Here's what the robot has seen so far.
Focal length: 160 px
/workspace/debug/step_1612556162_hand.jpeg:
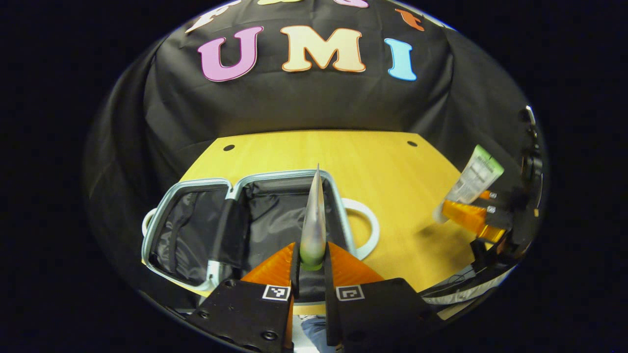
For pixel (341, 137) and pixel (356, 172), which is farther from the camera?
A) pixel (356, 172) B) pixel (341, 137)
B
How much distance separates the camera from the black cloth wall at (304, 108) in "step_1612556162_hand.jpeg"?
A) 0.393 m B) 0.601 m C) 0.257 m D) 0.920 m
B
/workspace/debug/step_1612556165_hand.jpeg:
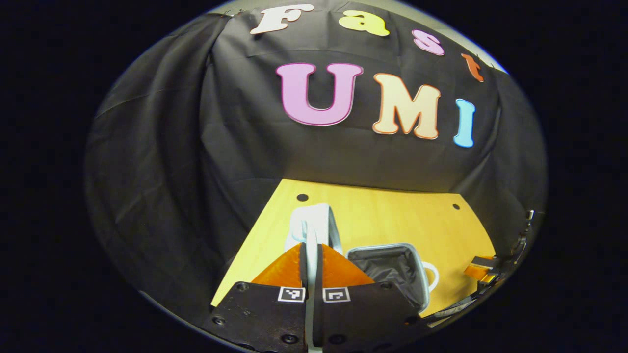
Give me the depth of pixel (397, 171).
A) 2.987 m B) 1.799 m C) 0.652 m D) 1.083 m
C
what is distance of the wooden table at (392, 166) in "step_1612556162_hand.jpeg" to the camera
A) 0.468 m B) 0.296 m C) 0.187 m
A
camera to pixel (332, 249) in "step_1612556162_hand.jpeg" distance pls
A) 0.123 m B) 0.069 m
A
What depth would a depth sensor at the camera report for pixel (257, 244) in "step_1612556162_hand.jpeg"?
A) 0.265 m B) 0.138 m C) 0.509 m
A
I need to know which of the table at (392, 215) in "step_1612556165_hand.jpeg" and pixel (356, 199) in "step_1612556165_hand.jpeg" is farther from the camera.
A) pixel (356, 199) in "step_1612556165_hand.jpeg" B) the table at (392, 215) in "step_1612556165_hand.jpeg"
A
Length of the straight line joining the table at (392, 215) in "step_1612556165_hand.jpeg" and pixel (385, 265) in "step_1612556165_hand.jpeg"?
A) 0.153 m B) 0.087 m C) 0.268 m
C
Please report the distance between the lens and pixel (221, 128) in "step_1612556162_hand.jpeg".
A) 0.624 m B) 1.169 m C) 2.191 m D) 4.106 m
A
